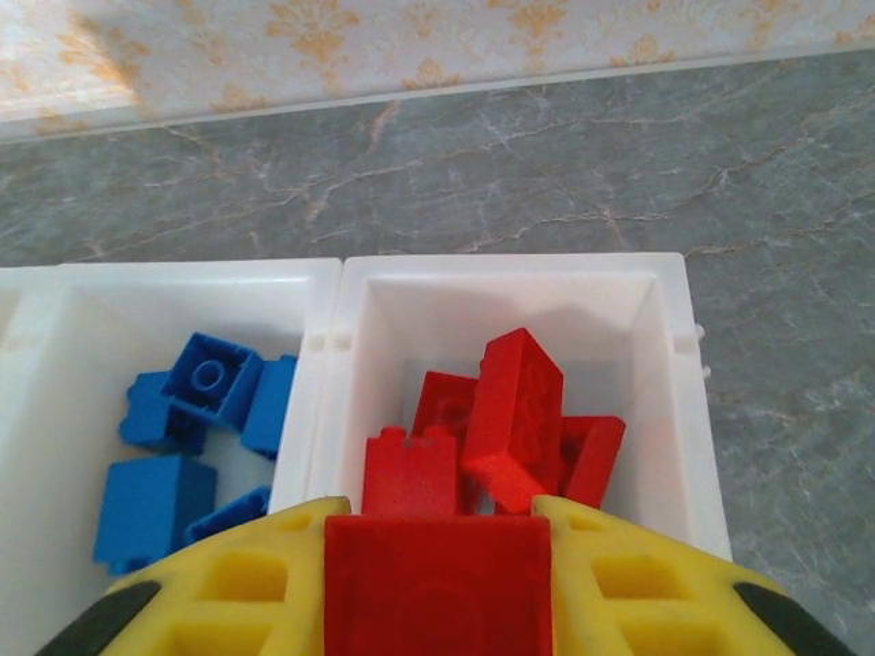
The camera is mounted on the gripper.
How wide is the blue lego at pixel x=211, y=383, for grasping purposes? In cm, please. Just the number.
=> 3.6
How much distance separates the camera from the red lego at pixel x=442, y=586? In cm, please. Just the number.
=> 6.5
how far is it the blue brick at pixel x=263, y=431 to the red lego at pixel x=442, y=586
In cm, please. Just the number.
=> 17.1
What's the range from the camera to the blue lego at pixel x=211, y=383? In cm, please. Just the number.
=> 22.9
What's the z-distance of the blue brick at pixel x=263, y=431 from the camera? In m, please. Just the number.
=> 0.219
